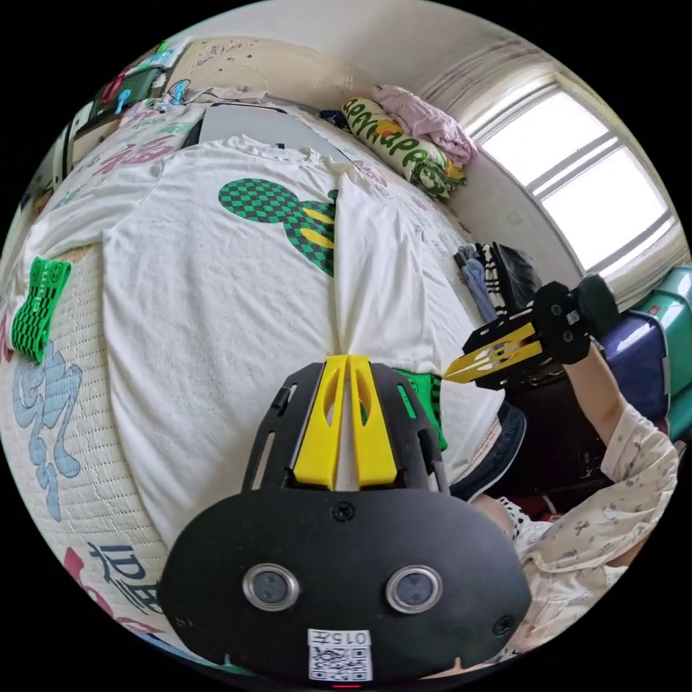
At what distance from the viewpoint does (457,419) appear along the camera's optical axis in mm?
283

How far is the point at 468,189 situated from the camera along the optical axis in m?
1.120

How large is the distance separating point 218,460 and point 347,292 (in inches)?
8.85

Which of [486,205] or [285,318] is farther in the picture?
[486,205]

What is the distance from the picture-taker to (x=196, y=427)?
131 mm

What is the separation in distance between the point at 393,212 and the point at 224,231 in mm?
415

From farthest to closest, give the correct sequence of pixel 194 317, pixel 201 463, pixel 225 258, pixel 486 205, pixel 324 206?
pixel 486 205
pixel 324 206
pixel 225 258
pixel 194 317
pixel 201 463

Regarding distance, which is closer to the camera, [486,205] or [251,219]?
[251,219]

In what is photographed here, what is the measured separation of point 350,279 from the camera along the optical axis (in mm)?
255

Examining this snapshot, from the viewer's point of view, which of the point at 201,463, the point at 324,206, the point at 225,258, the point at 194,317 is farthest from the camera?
the point at 324,206

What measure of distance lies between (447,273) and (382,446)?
1.996 feet

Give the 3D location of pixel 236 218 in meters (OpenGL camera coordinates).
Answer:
(-0.150, 0.179, -0.211)

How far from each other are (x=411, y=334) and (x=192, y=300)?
25.5 centimetres

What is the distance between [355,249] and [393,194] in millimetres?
567

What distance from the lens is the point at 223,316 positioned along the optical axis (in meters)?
0.170

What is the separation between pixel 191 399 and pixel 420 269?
419 millimetres

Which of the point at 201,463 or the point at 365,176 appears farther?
the point at 365,176

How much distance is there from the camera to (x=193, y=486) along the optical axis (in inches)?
4.39

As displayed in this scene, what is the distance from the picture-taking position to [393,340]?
233 millimetres

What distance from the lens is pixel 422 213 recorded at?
72.5cm

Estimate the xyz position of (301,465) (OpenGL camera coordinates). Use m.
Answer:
(-0.016, -0.039, -0.063)

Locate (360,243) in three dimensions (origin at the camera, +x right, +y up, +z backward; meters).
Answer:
(0.021, 0.176, -0.299)

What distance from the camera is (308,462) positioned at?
0.064 meters
